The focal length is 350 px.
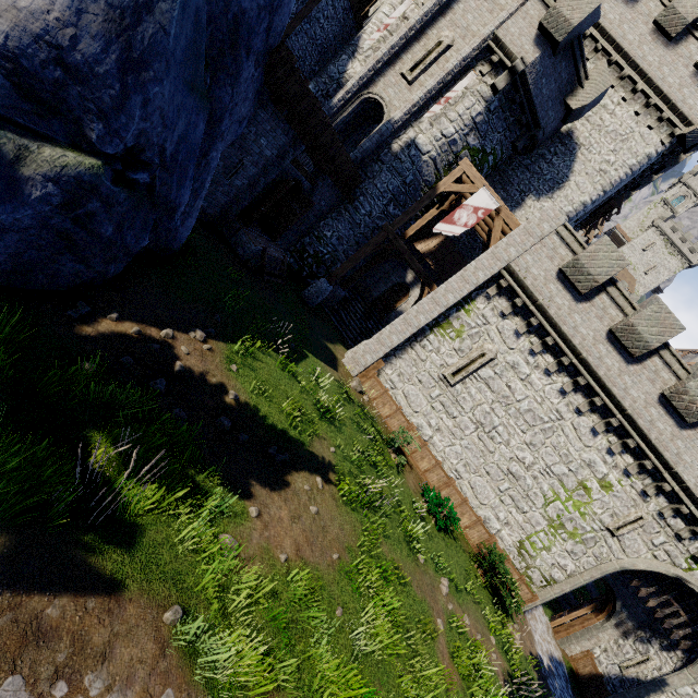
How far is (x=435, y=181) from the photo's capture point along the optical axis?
18.4 meters

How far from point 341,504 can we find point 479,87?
1914 cm

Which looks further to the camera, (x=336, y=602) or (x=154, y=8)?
(x=336, y=602)

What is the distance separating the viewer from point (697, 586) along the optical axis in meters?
13.5

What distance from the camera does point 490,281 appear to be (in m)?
15.0

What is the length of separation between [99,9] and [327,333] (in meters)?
13.5

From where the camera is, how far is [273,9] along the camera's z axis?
324 inches

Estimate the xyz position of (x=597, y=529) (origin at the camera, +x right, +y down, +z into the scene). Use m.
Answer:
(10.32, 7.51, 14.52)

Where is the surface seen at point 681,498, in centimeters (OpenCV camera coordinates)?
(1273, 575, 1338)

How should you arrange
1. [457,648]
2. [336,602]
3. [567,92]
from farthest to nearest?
[567,92]
[457,648]
[336,602]

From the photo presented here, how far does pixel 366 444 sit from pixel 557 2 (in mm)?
19620

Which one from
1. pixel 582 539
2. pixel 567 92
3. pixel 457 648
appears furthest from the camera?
pixel 567 92

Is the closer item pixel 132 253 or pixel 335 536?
pixel 132 253

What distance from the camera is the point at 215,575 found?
4723 mm

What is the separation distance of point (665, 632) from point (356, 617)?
18.1 m

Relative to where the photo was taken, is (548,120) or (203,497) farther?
(548,120)

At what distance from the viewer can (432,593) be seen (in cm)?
1027

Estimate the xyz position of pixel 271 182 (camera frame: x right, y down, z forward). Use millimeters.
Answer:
(-3067, -6542, 13727)

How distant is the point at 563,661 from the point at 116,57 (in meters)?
25.6

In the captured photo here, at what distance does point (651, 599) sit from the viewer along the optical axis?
14.7 metres

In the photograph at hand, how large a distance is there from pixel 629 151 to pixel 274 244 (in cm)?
1930

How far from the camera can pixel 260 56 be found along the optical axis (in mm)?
8805

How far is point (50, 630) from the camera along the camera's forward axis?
126 inches
